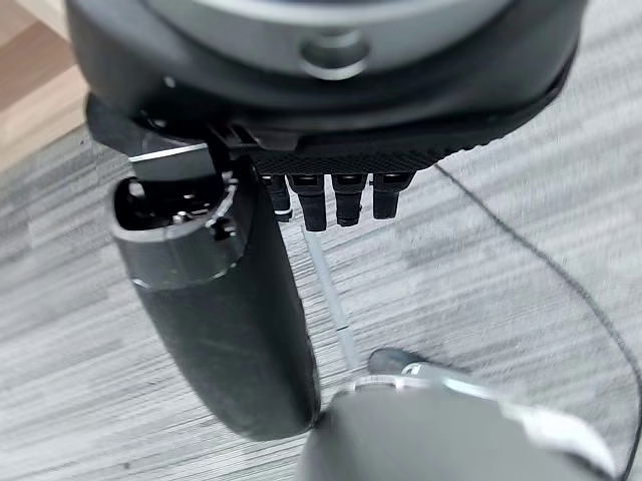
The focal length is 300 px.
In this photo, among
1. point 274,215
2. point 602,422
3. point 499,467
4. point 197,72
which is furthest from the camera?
point 602,422

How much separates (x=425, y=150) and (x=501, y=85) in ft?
0.063

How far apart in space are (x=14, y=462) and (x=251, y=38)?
111.6 centimetres

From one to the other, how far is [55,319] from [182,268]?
906mm

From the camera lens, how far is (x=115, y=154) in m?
0.733

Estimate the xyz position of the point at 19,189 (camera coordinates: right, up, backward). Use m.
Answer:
(-0.802, 0.159, -0.807)

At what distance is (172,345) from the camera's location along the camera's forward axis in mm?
70

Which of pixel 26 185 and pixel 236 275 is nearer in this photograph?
pixel 236 275

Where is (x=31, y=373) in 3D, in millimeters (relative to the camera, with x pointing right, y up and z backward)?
(-687, -296, -717)

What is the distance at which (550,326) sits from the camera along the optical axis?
0.488 metres

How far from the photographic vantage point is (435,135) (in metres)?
0.061

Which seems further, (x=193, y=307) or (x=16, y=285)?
(x=16, y=285)

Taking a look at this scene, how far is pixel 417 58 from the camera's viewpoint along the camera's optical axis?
0.150 feet

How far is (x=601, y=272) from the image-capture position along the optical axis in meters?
0.479

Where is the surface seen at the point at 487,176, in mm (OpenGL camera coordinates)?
(292, 127, -532)

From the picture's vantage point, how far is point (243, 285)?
64mm

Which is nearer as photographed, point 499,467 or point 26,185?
point 499,467

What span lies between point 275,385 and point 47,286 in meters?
0.925

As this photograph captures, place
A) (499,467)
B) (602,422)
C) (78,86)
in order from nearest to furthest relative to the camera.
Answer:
(499,467), (602,422), (78,86)

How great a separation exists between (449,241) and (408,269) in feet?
0.283

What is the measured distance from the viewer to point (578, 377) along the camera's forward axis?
47.0 centimetres

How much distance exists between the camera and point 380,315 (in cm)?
54.5

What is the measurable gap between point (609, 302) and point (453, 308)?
0.751ft
